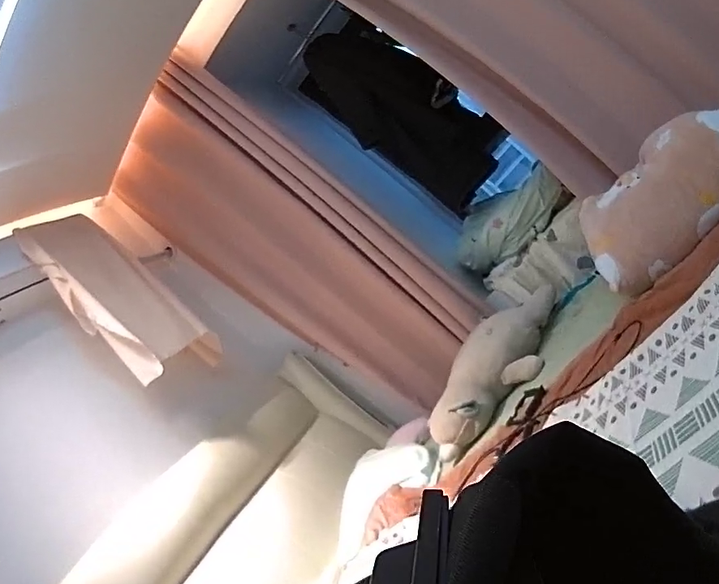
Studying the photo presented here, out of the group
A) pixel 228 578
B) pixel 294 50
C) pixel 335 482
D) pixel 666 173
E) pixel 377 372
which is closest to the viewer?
pixel 666 173

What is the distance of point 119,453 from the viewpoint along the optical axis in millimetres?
1490

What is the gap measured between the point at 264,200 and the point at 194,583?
141.7 centimetres

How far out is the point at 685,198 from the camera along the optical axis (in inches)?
36.54

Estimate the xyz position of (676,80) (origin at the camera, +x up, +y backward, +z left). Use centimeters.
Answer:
(74.6, -129.0, -97.3)

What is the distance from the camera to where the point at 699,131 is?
916 millimetres

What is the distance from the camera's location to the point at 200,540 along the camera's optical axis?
4.252 feet

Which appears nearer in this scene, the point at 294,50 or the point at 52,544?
the point at 52,544

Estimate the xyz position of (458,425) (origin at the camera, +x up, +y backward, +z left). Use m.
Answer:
(-0.381, -1.372, -0.282)

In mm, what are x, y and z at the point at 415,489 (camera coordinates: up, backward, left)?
(-588, -1404, -159)

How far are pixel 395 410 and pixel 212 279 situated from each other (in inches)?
40.89

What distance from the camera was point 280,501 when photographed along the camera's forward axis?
1551 millimetres

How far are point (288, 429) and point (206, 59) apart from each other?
165.5 centimetres

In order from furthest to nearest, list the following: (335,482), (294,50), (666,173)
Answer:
1. (294,50)
2. (335,482)
3. (666,173)

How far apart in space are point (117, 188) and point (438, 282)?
5.552 feet

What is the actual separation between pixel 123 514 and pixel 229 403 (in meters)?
0.678

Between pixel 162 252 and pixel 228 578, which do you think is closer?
pixel 228 578

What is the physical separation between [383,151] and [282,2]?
3.135 feet

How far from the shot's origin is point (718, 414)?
0.493 meters

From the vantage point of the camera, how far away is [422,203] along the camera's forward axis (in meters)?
2.520

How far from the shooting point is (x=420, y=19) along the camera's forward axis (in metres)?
1.572

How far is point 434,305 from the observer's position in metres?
1.853

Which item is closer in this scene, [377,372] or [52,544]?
[52,544]
